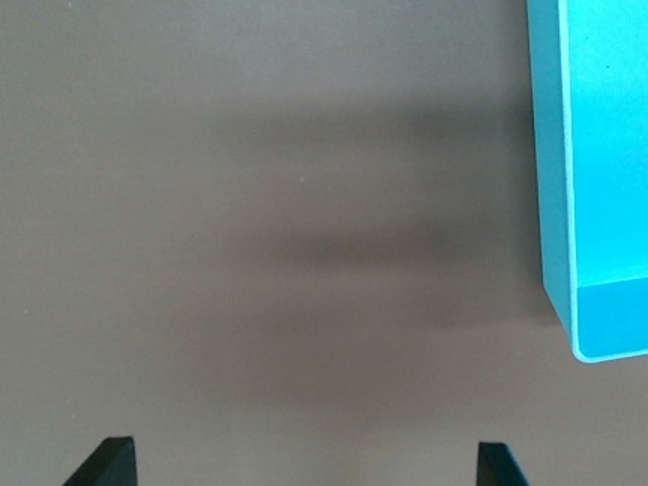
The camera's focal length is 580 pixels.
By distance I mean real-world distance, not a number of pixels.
What's the as-the-crow-flies distance from point (252,135) to point (189,95)?
5.8 cm
What's the as-the-crow-flies distance from point (33,45) to point (236,5)?
16.3 cm
What's the as-the-crow-flies distance from point (141,96) to point (546,278)?
36.8 cm
How far into the scene is point (189,95), counting from the camera?
46.8 cm
Say which is nearer to the lens: point (144,363) or point (236,5).
Point (236,5)
From this vantage point, how far off is point (252,135)?
47.7 cm
